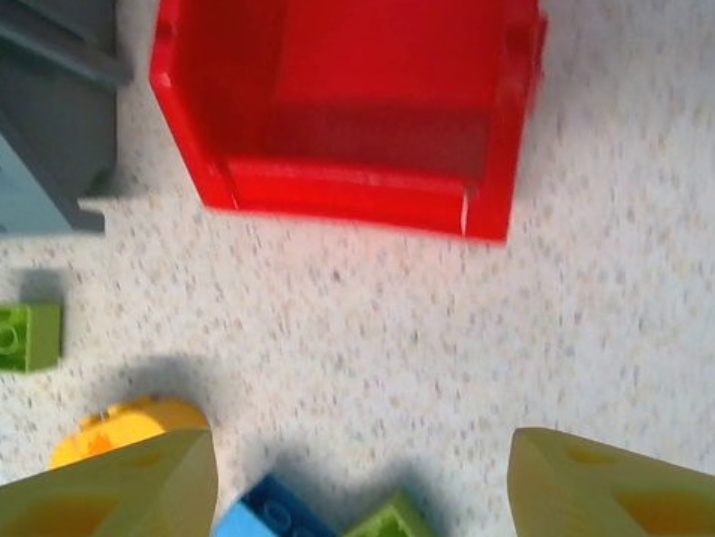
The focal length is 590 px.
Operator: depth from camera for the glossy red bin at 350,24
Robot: I'd estimate 9.8 in.
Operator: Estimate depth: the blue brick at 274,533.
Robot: Close to 9.0 in.
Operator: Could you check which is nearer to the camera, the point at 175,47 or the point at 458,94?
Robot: The point at 175,47.
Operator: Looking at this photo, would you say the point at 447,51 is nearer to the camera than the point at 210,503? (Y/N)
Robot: N
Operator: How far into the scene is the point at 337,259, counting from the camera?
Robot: It's 10.0 in away.
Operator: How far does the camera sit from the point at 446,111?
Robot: Depth: 9.4 in.
